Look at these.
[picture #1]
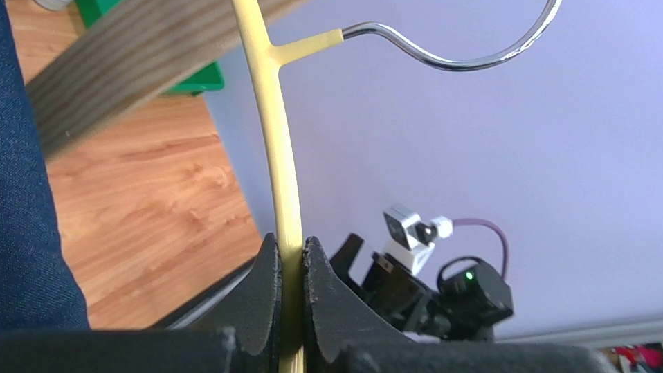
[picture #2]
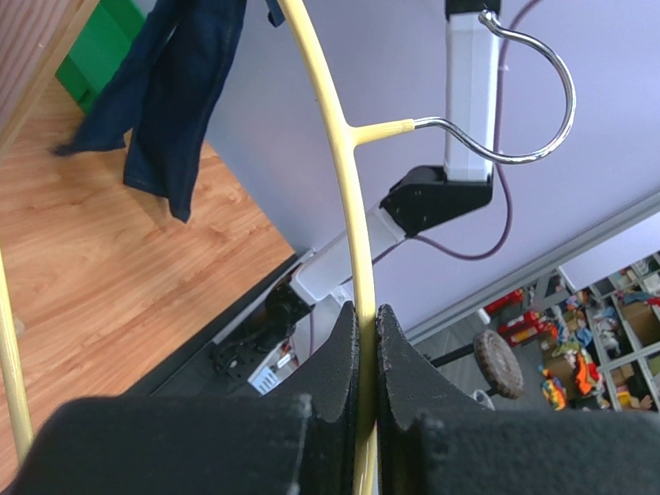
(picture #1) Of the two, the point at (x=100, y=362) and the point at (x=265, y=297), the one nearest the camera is the point at (x=100, y=362).
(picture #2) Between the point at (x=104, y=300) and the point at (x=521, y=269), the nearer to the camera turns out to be the point at (x=104, y=300).
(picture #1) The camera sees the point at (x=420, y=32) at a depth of 760 millimeters.
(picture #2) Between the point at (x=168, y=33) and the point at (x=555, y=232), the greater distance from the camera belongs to the point at (x=555, y=232).
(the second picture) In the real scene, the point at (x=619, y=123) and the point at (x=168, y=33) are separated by 718 millimeters, point to point.
